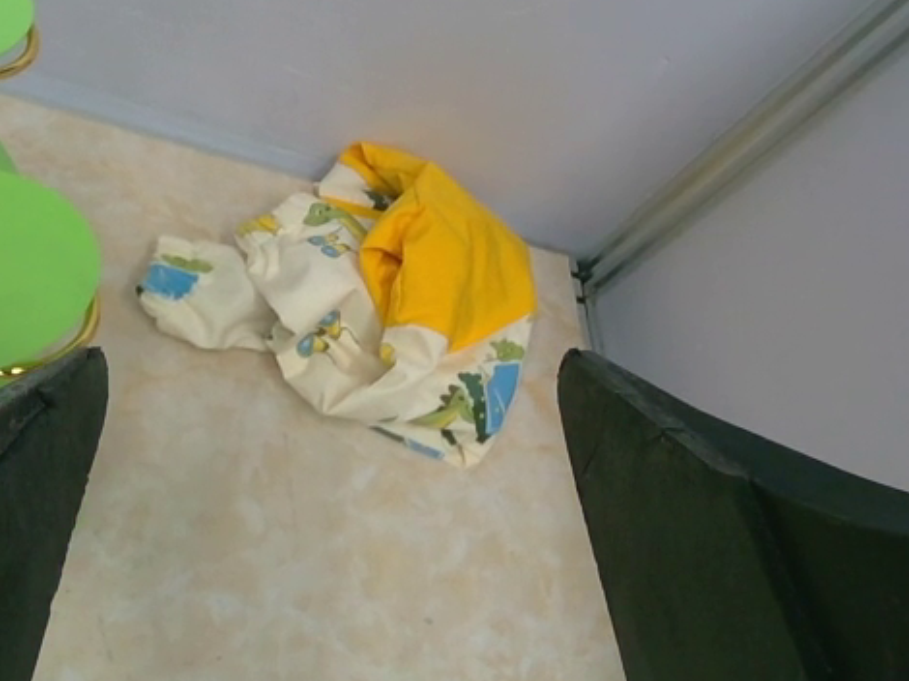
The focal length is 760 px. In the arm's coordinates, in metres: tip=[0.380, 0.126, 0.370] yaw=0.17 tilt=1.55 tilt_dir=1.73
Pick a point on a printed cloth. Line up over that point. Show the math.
Printed cloth: pixel (381, 291)
Spot straight below the gripper: (92, 672)
Offset right in the image ≈ 0.139 m
Offset up in the image ≈ 0.235 m
Image right, in the arm's axes = (cos(yaw), sin(yaw)) = (cos(0.17), sin(0.17)) = (0.986, 0.169)
Image up, in the arm's axes = (-sin(yaw), cos(yaw)) = (-0.169, 0.986)
Move = offset right × image right + offset up × image up = 0.139 × (0.986, 0.169) + 0.235 × (-0.169, 0.986) = (0.097, 0.255) m
Goal = tip + move = (0.380, 0.126) + (0.097, 0.255) = (0.477, 0.381) m
Length of the move = √(0.097² + 0.255²) = 0.273 m
Lined up before moving (within 0.02 m)? 0.273 ≥ 0.02, so no
